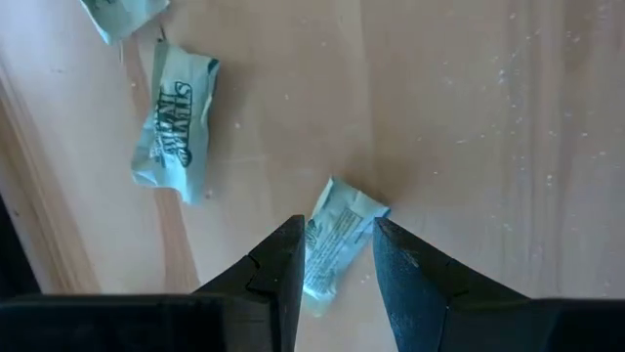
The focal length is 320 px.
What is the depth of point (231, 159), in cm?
13.3
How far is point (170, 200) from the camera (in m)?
0.143
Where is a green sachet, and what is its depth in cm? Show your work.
Position in the image: (172, 146)
Edges: (165, 187), (193, 55)
Apparent size = √((193 − 165)² + (187 − 55)²) = 135 px
Actual size ≈ 5.5 cm
Depth = focal length × actual size ÷ apparent size = 320 × 5.5 ÷ 135 = 13.0 cm
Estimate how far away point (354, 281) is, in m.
0.139
